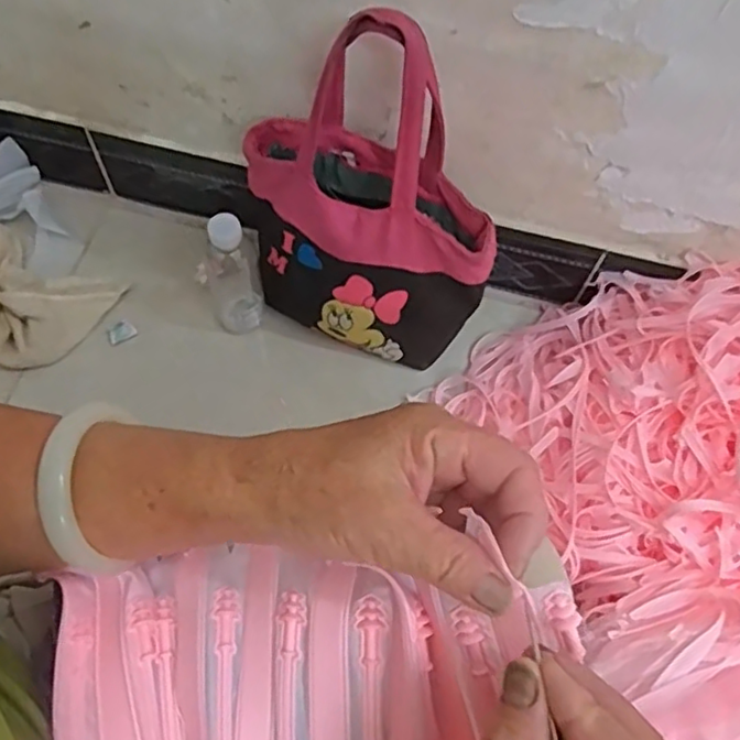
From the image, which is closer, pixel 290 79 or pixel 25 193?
pixel 290 79

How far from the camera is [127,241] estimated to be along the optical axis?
2.810 ft

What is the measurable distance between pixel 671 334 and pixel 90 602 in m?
0.60

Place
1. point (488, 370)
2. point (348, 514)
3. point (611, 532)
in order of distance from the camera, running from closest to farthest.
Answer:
point (348, 514) < point (611, 532) < point (488, 370)

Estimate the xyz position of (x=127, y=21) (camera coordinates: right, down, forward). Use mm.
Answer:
(-227, -325, 650)

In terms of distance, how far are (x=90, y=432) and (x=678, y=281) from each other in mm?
640

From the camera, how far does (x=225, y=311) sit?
2.677 feet

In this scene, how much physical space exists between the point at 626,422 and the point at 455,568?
48.9 cm

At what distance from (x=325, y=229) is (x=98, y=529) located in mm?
438

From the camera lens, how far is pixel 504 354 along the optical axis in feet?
2.61

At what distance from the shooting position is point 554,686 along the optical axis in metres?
0.21

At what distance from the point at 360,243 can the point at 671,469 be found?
0.36 m

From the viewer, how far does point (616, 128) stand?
0.63 meters

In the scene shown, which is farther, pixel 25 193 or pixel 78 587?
pixel 25 193

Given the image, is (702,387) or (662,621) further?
(702,387)

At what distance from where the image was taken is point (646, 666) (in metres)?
0.55

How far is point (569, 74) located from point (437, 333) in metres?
0.28

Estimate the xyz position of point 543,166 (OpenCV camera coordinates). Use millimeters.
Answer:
(169, -198, 690)

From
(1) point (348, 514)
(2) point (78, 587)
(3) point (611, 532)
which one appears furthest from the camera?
(3) point (611, 532)

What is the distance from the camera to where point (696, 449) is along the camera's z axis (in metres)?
0.65

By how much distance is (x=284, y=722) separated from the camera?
0.919 ft

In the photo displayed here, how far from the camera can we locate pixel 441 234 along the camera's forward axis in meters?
0.63

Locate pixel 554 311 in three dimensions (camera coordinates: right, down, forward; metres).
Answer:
(0.217, -0.069, 0.823)
